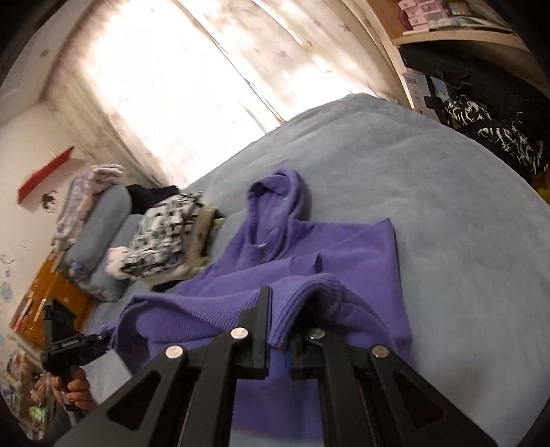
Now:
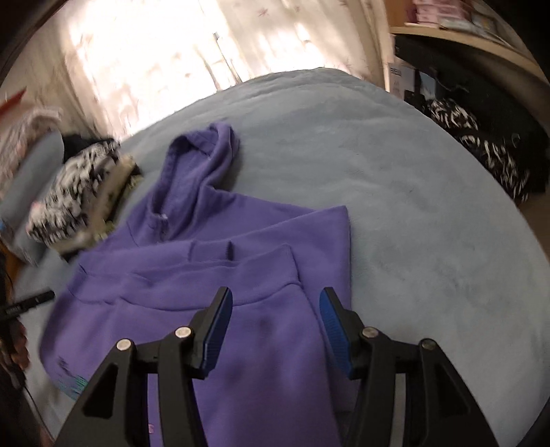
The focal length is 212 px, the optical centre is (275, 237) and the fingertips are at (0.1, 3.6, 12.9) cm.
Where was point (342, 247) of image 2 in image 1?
[390, 244]
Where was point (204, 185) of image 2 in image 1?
[290, 219]
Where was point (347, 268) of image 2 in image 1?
[395, 257]
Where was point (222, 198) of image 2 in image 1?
[306, 226]
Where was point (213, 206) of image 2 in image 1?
[300, 232]
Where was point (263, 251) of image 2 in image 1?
[341, 256]
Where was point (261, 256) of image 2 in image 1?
[341, 260]
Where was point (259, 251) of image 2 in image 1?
[340, 256]
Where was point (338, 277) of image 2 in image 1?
[390, 265]
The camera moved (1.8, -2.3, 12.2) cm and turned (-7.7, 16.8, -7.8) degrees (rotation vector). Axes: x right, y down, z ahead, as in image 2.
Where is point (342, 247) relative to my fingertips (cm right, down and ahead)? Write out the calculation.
In image 1: (390, 244)
Lens distortion: too large to triangulate
Depth ≈ 18.9 cm
Right of the camera ≈ 6.2 cm
Down from the camera ≈ 1.0 cm
From the fingertips = (right, down, depth) − fingertips = (6.2, 1.0, 18.9) − (0.1, 3.6, 12.9) = (6.1, -2.6, 6.0) cm
Would closing now pinch that exact spot? no
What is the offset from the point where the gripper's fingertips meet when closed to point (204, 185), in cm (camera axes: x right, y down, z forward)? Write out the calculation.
In image 1: (290, 219)
Lens distortion: too large to triangulate
Depth ≈ 27.7 cm
Right of the camera ≈ -10.1 cm
Down from the camera ≈ -7.2 cm
From the fingertips = (right, down, depth) − fingertips = (-10.1, -7.2, 27.7) − (0.1, 3.6, 12.9) = (-10.2, -10.8, 14.8) cm
Would closing now pinch that exact spot? no
